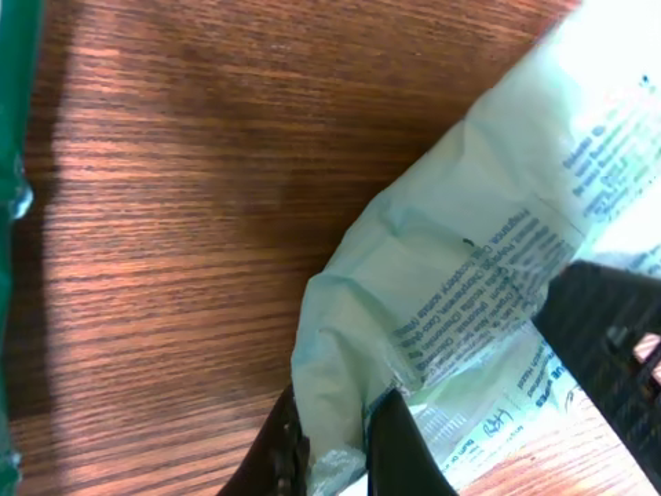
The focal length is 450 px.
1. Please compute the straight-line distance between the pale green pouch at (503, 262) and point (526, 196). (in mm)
13 millimetres.
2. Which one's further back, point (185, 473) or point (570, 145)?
Point (185, 473).
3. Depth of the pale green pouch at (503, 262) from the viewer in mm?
86 millimetres.
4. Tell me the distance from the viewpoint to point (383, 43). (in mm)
84 millimetres.
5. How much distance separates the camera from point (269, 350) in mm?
100 millimetres.
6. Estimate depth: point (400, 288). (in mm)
81 millimetres.
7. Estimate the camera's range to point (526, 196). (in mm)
83 millimetres.
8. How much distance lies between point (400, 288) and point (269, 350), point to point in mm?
36 millimetres.
